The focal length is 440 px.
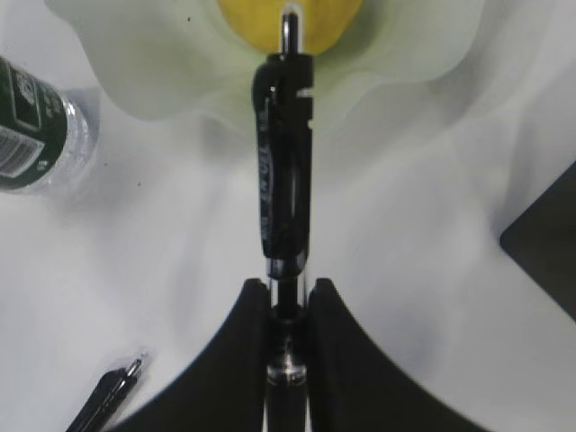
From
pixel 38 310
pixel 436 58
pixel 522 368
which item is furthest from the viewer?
pixel 38 310

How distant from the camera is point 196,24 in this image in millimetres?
254

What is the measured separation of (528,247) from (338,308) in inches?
5.91

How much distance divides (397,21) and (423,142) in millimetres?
66

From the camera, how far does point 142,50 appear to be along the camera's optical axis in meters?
0.223

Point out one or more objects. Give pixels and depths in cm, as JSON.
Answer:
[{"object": "black pen", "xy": [286, 162], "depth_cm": 9.5}]

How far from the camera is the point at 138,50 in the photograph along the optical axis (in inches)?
8.69

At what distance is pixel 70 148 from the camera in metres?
0.227

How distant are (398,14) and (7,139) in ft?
0.648

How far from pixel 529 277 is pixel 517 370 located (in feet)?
0.148

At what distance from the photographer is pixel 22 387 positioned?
23.6cm

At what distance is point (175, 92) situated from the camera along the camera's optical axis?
8.33 inches

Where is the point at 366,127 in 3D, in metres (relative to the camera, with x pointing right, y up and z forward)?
(0.042, 0.039, 0.239)

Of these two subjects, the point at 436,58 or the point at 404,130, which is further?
the point at 404,130

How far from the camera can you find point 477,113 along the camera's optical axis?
0.770 ft

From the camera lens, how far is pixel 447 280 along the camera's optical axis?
22.5 centimetres

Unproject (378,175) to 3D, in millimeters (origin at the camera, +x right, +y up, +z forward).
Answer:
(47, 13, 235)
